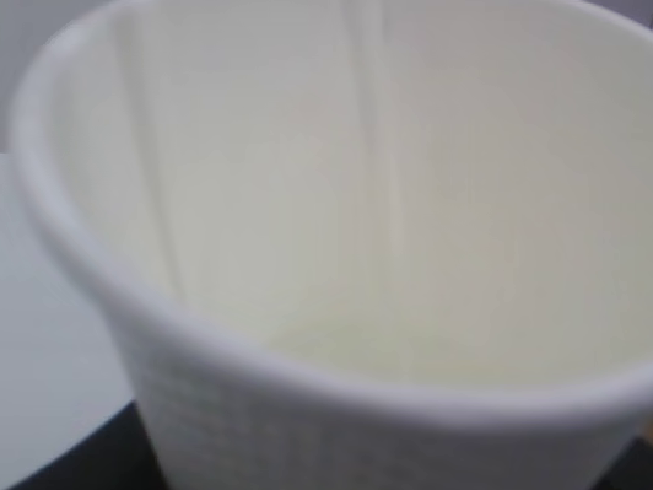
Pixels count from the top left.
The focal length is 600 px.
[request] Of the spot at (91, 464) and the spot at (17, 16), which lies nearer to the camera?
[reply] The spot at (91, 464).
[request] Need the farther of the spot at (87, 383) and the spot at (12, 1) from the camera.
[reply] The spot at (12, 1).
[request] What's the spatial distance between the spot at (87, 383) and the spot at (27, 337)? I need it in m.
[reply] 0.066m.
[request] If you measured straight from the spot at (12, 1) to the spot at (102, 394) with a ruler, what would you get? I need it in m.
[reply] 0.379m.
